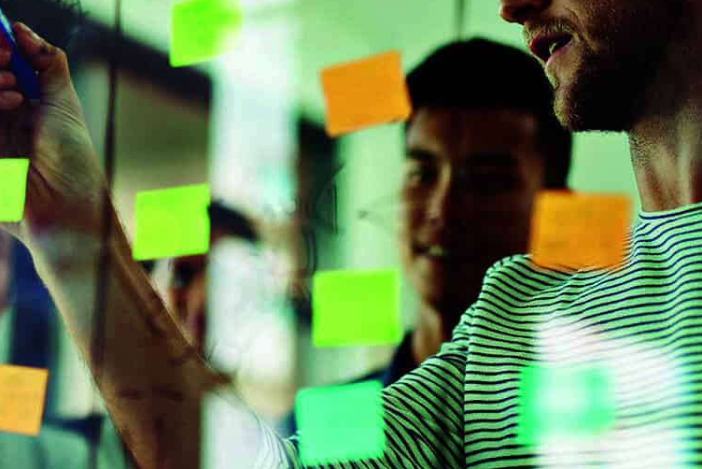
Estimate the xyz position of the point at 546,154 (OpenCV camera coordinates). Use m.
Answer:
(0.16, -0.07, 0.97)

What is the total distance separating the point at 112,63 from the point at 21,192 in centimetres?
15

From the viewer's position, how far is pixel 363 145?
3.32 feet

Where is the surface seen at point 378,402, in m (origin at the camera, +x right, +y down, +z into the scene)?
(0.02, 0.14, 0.98)

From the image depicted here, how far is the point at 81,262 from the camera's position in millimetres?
1099

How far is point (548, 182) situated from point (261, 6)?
31 cm

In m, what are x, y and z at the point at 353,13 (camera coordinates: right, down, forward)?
(0.00, -0.19, 1.02)

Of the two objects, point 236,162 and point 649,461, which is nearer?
point 649,461

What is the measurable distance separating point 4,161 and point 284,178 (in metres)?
0.30

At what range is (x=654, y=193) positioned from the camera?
91cm

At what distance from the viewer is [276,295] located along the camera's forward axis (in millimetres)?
1034

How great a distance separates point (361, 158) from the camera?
1014 millimetres

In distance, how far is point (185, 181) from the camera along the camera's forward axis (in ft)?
3.56

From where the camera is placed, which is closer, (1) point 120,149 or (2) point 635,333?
(2) point 635,333

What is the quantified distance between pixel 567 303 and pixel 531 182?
0.10m

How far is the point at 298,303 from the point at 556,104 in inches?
10.9

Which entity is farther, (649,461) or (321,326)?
(321,326)

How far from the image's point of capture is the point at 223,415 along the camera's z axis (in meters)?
1.01

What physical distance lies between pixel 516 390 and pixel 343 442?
6.0 inches

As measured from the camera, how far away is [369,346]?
1.00 metres

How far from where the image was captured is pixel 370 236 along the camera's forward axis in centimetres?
101
